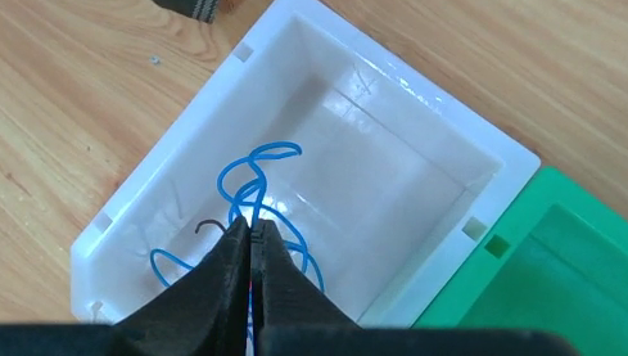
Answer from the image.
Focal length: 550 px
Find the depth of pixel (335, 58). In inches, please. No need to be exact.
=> ~9 inches
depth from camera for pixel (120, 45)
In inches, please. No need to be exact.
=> ~12 inches
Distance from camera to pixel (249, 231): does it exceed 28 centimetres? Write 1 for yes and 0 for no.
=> 0
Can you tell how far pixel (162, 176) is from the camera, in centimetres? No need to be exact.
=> ~22 centimetres
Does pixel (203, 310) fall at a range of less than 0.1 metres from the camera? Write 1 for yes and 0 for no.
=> 1
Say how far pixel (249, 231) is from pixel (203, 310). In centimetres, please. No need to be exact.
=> ~5 centimetres
